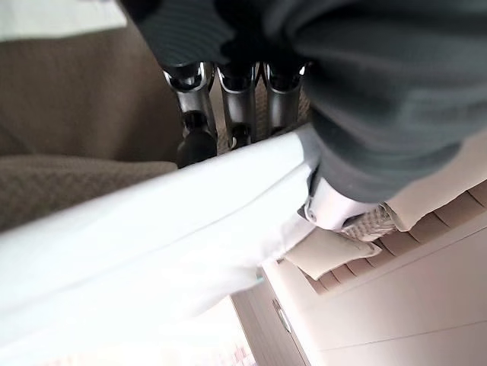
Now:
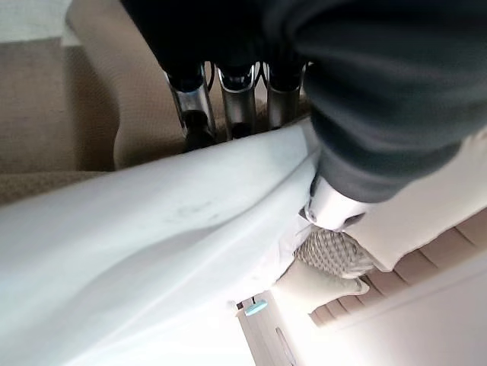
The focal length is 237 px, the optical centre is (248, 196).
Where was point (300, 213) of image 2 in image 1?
on the gripper
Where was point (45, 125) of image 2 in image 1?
hidden
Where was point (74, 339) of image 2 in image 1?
out of view
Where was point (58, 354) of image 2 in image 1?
out of view
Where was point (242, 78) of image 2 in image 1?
on the gripper
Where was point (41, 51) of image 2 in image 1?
hidden
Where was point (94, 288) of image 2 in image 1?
out of view
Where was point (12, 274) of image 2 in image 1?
out of view
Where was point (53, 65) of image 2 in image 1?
hidden
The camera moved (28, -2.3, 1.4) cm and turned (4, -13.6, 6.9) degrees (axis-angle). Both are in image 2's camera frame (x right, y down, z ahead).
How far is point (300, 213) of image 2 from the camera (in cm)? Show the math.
Same point in image 1: it moves with the camera, so can't triangulate
Estimated depth ~ 13.1 cm
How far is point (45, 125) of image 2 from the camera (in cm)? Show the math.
Same point in image 1: hidden, so can't triangulate
Estimated depth ~ 18.2 cm
